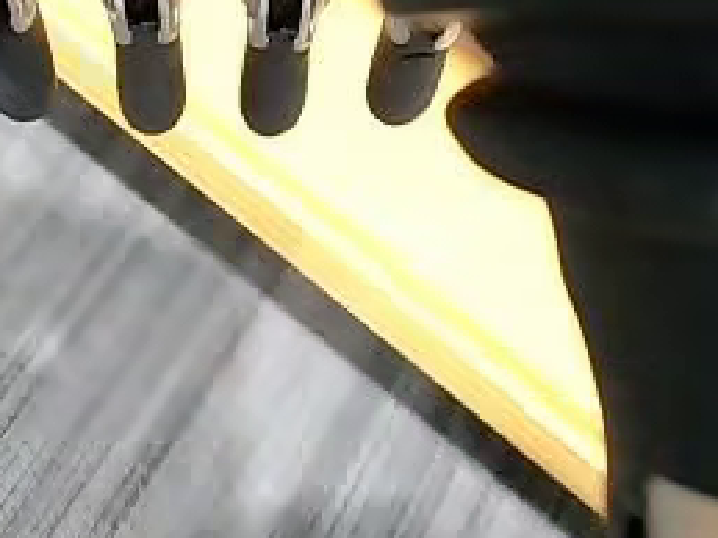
What distance is the point at <117, 234> from the camera at?
1) 36.5 centimetres
2) 23.2 centimetres
3) 14.8 centimetres
4) 57.4 centimetres
4)

What distance is the point at <422, 31> from the camera at?
1) 4.2 centimetres
2) 2.4 centimetres
3) 7.6 centimetres
4) 13.5 centimetres
4)

What distance is the point at <633, 442> from the camera at?
1) 12.0 centimetres
2) 4.2 centimetres
3) 7.1 centimetres
3)

What distance is the point at <239, 259> from the camera at?
1) 126.4 centimetres
2) 61.3 centimetres
3) 29.7 centimetres
4) 260.5 centimetres
2)

